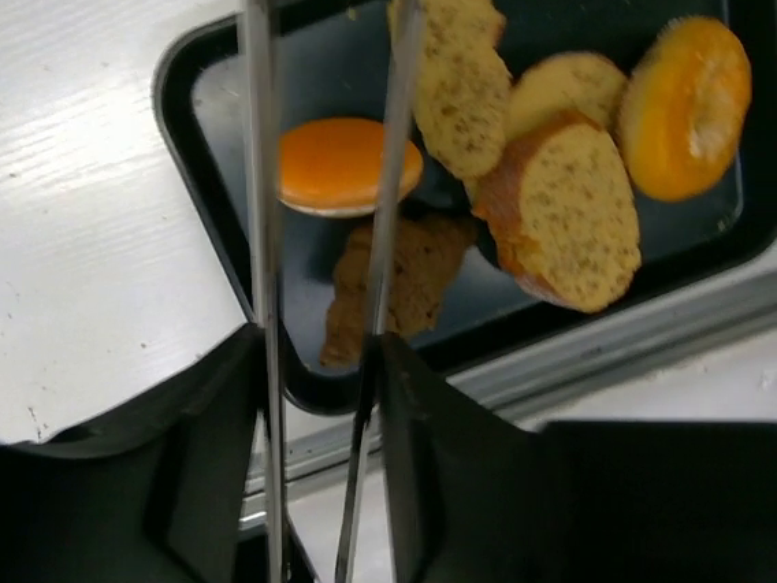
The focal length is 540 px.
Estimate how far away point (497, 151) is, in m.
0.271
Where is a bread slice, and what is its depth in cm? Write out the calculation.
Location: (556, 203)
Edge pixels: (498, 251), (629, 187)
Size in the image = √((629 − 498)² + (251 − 187)²) = 146 px
True size ≈ 7.7 cm
Depth = focal length × true size / size in the image = 540 × 7.7 / 146 = 28.5 cm
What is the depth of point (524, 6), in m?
0.298
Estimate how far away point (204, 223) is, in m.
0.296
